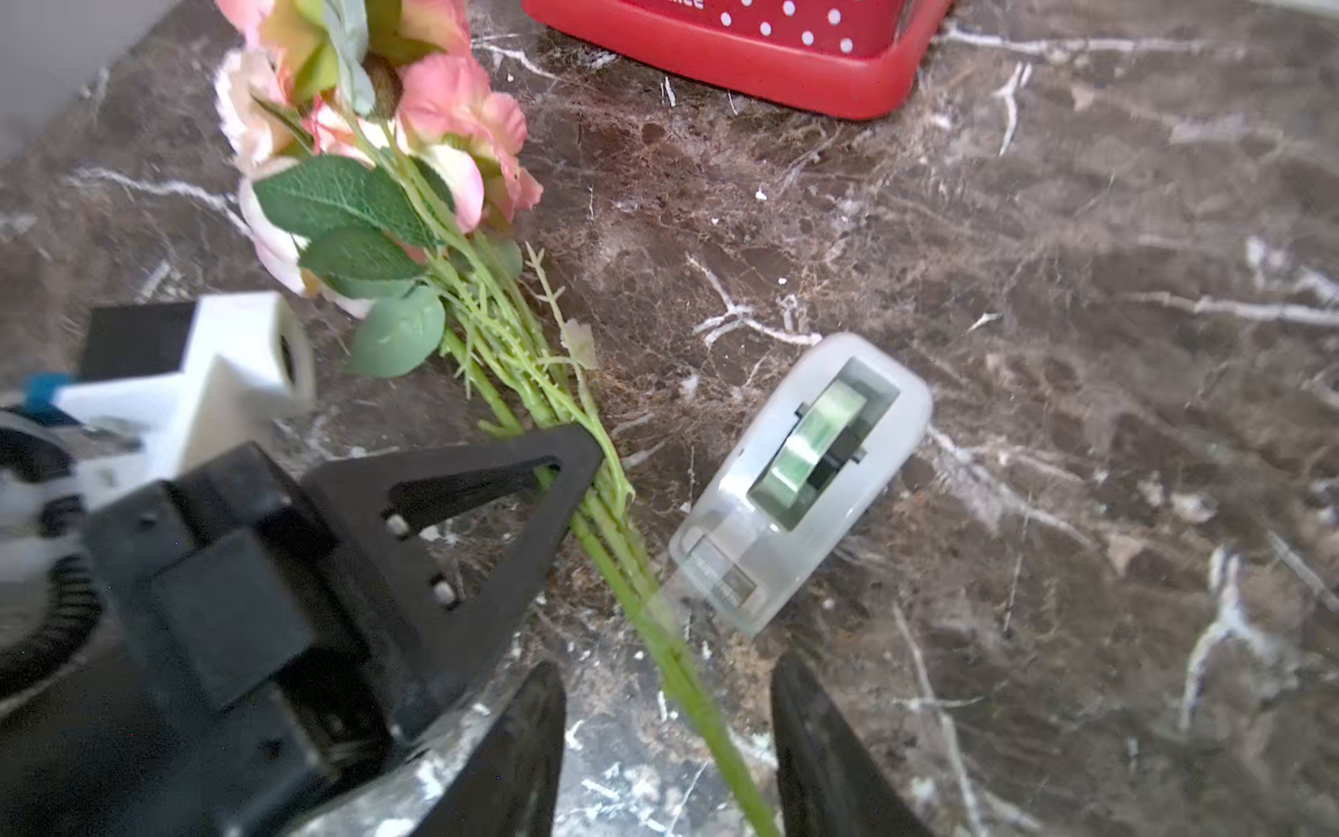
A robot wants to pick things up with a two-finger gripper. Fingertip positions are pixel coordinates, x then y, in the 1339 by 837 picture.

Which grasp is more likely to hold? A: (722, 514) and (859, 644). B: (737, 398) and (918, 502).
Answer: B

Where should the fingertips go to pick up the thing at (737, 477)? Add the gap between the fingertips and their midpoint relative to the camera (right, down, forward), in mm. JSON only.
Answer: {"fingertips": [[726, 416], [874, 546]], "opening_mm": 75, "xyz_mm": [53, 23, 192]}

